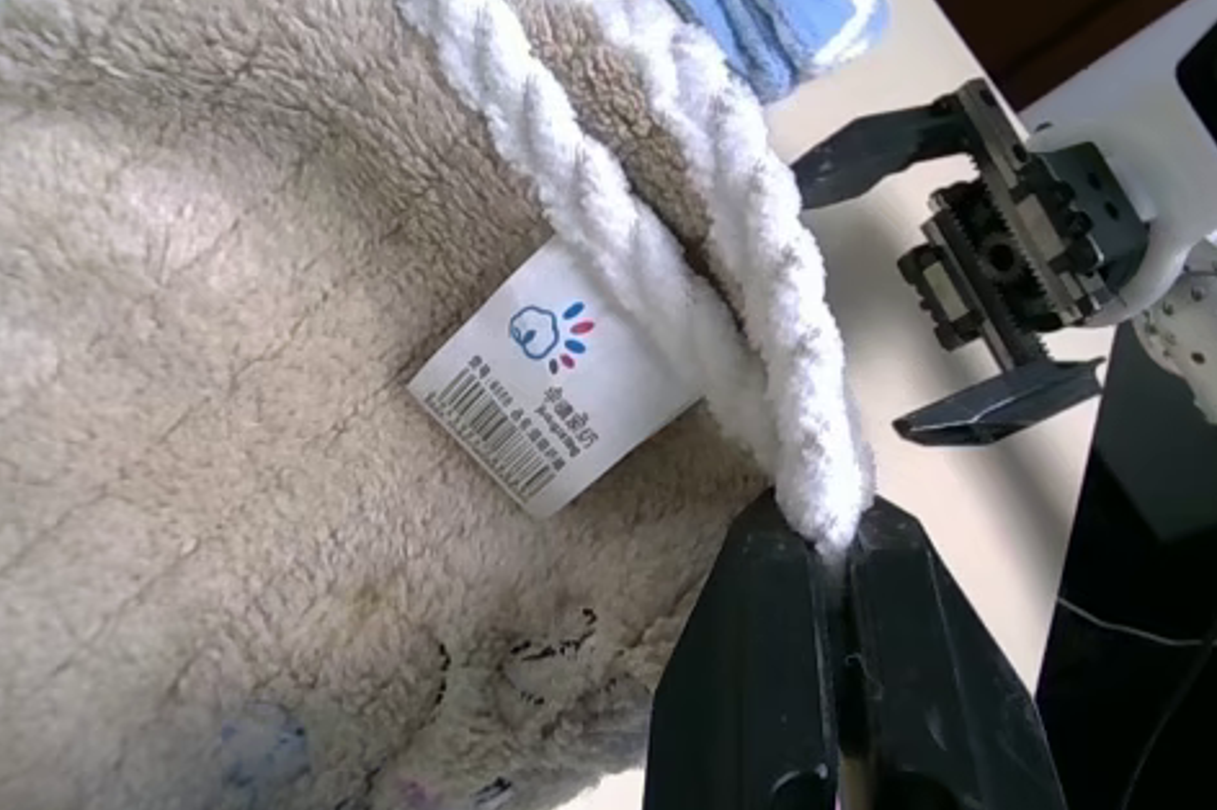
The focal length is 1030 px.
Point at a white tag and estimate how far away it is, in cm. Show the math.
Location: (547, 385)
Endpoints: (481, 311), (613, 462)
Span in pixels = sqrt((613 - 481)^2 + (462 - 311)^2) = 201 px
Real span: about 3.3 cm
Distance = focal length * real span / span in pixels = 1030 * 3.3 / 201 = 16.9 cm
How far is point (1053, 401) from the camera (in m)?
0.326
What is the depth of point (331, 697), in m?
0.167
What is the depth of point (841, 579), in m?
0.131
